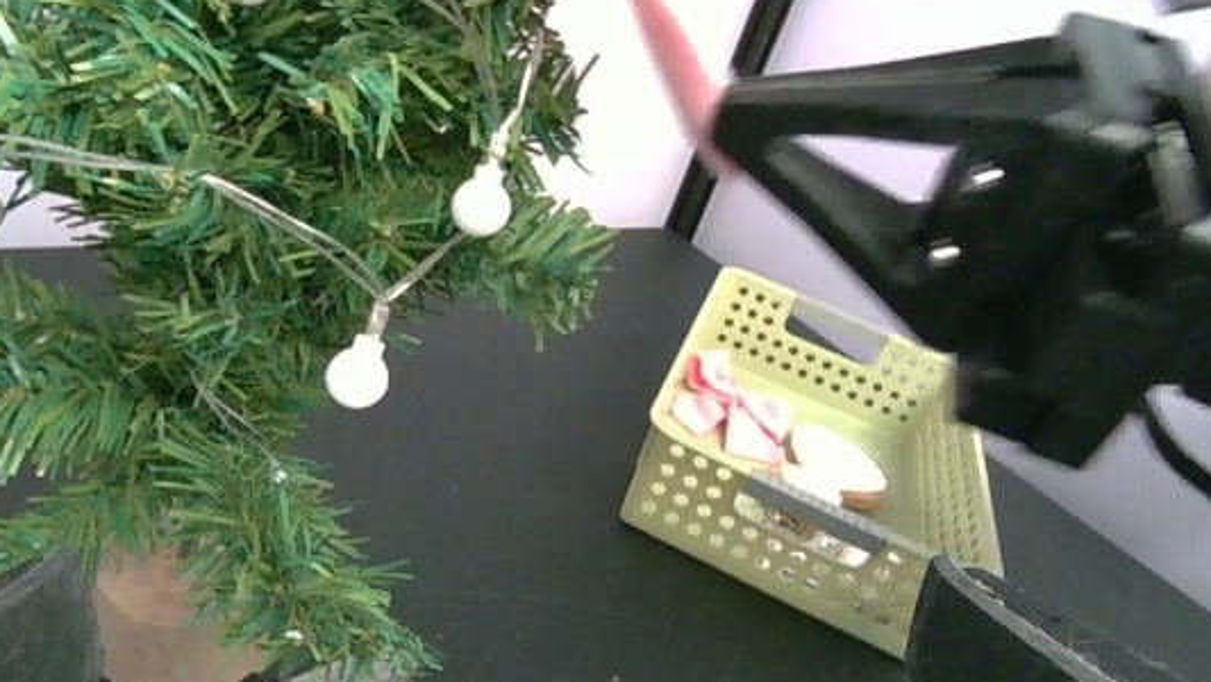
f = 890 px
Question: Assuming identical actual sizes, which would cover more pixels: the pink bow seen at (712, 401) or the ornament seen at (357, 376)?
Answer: The ornament

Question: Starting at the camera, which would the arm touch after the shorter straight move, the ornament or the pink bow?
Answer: The ornament

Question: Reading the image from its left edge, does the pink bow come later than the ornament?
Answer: Yes

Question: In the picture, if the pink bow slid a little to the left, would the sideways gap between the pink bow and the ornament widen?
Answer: No

